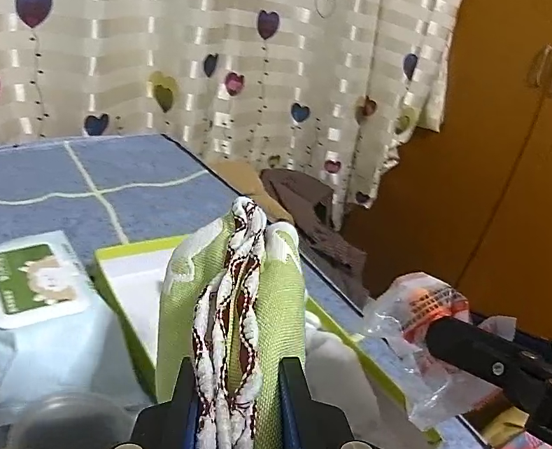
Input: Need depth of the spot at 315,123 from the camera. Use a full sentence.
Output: The z-distance from the camera to the spot at 315,123 is 100.2 centimetres.
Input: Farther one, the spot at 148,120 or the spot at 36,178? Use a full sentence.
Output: Measured from the camera, the farther of the spot at 148,120 and the spot at 36,178 is the spot at 148,120.
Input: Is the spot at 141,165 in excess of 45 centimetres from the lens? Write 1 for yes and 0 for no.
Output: 1
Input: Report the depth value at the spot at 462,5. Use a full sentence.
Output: Judging by eye, the spot at 462,5 is 87.9 centimetres from the camera.
